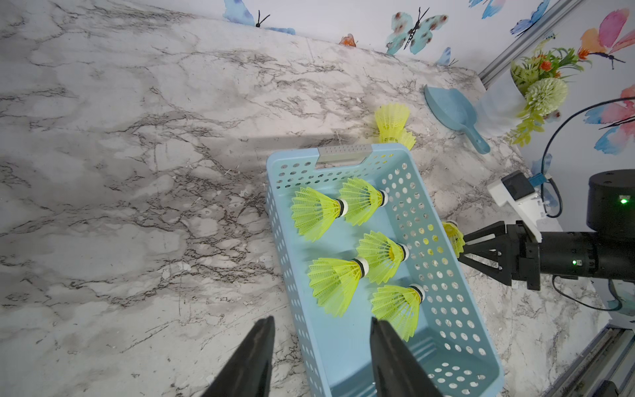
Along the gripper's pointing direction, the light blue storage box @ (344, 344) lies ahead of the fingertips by 4.3 in.
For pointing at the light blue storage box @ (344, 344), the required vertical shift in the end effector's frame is down.
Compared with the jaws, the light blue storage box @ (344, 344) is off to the right.
